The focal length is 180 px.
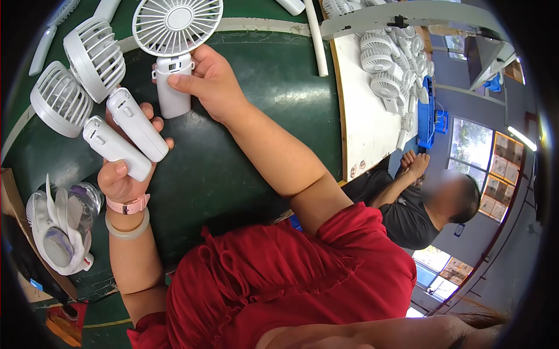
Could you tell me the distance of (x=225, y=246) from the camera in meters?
0.223

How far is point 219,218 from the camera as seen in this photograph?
0.326 meters

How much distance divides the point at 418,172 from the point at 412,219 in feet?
0.671

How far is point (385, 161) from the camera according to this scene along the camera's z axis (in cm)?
87.7

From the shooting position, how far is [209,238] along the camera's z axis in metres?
0.233

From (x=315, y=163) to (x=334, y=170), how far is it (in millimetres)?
173

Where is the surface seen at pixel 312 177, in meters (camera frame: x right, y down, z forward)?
(0.068, -0.005, 0.309)

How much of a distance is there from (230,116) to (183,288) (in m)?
0.225

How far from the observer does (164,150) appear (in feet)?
0.554

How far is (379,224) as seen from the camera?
0.735 ft

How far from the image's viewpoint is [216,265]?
199mm

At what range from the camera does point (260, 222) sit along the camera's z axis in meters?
0.383

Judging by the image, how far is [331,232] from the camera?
22.4 centimetres

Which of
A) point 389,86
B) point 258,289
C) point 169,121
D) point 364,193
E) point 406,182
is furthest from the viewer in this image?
point 364,193

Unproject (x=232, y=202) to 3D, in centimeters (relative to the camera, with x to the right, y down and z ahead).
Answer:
(-7.6, 4.2, 32.7)

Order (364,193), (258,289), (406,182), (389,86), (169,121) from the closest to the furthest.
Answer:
(258,289) → (169,121) → (389,86) → (406,182) → (364,193)

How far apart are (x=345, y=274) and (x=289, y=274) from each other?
0.212 feet

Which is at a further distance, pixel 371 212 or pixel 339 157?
pixel 339 157

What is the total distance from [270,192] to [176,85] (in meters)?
0.261

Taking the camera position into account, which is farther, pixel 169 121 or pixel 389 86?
pixel 389 86

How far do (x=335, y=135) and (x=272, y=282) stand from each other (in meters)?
0.363

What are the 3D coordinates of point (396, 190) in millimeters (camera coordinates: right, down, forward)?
(515, 40, 627)
